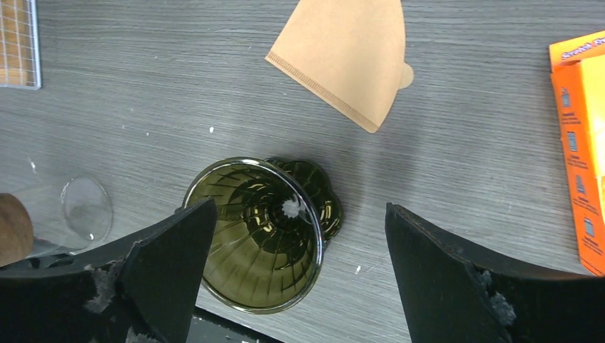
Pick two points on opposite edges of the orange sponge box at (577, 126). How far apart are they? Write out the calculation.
Real size: about 12.9 cm
Endpoints: (577, 38), (577, 236)
Apparent size = 236 - 38 = 198 px
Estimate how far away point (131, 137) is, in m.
0.332
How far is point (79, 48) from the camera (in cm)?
34.1
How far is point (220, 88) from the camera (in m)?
0.288
